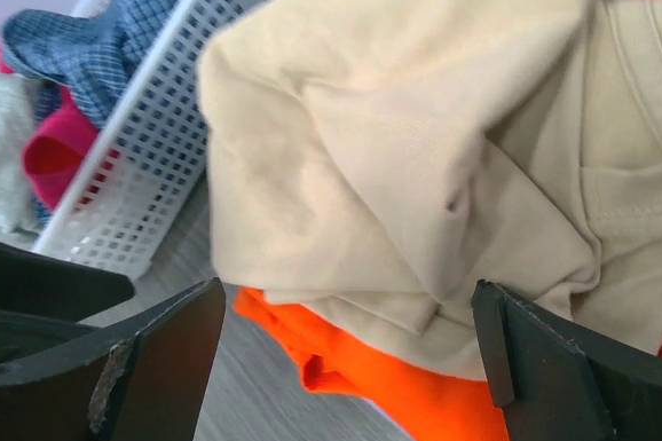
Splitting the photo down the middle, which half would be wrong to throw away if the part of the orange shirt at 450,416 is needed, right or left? right
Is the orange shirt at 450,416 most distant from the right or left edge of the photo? left
